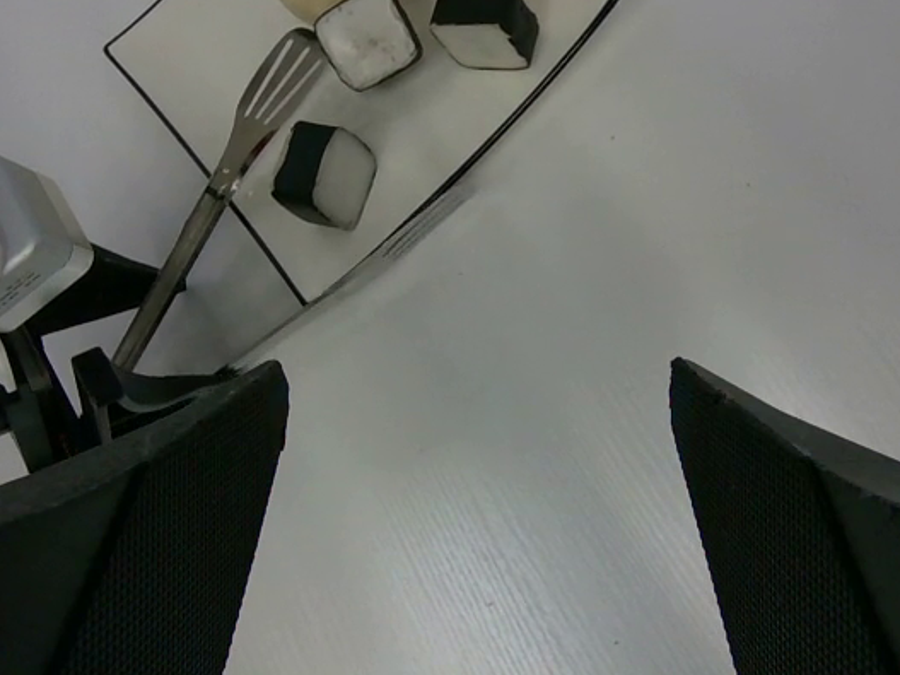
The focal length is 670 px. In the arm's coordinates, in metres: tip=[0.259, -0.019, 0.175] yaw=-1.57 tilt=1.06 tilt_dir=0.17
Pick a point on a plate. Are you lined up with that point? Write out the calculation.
Plate: at (436, 105)
Where the gripper would land, going straight down: (582, 386)
Gap right in the picture ≈ -0.069 m
Gap up in the picture ≈ 0.144 m
Picture right, in the arm's axes = (cos(yaw), sin(yaw)) = (cos(-1.57), sin(-1.57)) = (0.001, -1.000)
Picture up, in the arm's axes = (-sin(yaw), cos(yaw)) = (1.000, 0.001)
Move = gap right × picture right + gap up × picture up = -0.069 × (0.001, -1.000) + 0.144 × (1.000, 0.001) = (0.144, 0.069) m
Target = tip + move = (0.259, -0.019) + (0.144, 0.069) = (0.403, 0.050) m
Distance to move = √(0.144² + 0.069²) = 0.160 m
Lined up (within 0.02 m)? 0.160 ≥ 0.02, so no
